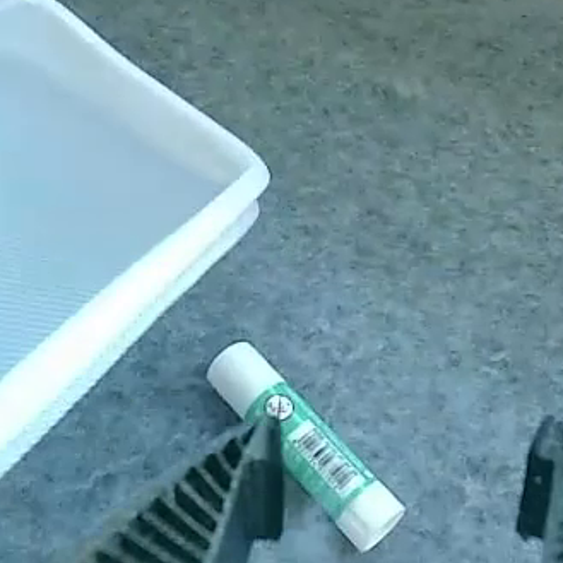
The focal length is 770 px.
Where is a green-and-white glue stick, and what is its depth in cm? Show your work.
Position in the image: (307, 459)
Edges: (218, 357), (387, 533)
Size in the image = √((387 - 218)² + (533 - 357)²) = 244 px
Physical size ≈ 8.3 cm
Distance = focal length × physical size / size in the image = 770 × 8.3 / 244 = 26.2 cm
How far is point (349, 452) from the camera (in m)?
0.257
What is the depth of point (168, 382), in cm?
28.1
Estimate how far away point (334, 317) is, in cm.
30.4
